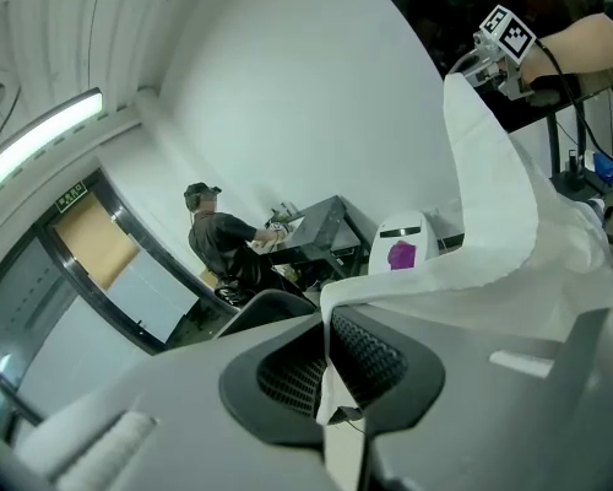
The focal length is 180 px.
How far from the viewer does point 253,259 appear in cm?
135.3

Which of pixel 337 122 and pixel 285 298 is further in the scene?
pixel 337 122

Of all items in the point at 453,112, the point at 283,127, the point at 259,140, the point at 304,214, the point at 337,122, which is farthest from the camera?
the point at 304,214

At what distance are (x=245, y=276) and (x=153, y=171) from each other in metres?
1.546

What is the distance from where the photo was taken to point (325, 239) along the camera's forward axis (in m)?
1.185

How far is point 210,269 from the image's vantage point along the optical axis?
1.306 metres

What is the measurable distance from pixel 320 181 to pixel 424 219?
80.5 centimetres

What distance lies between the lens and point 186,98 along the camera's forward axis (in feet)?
4.013

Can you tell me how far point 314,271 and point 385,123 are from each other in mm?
1384

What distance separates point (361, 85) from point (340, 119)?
24.4 cm

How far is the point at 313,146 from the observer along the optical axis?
1.168m

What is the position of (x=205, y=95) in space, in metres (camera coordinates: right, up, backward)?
(-0.887, 1.203, -1.144)

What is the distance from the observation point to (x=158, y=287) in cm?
179.6

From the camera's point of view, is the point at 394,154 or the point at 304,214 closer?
the point at 394,154

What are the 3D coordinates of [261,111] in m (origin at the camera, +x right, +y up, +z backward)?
(-0.343, 0.943, -1.099)

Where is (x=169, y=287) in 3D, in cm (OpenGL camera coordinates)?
(-153.0, -51.7, -188.0)

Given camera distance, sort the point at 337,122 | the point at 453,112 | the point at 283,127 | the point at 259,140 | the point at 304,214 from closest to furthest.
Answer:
the point at 453,112
the point at 337,122
the point at 283,127
the point at 259,140
the point at 304,214

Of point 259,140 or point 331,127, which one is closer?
point 331,127

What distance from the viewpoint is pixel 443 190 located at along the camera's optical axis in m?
1.007

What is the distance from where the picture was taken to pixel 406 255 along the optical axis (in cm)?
101.0

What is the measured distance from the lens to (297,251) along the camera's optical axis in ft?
4.129

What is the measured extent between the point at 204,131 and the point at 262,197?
854 mm

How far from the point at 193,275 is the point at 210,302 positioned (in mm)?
399
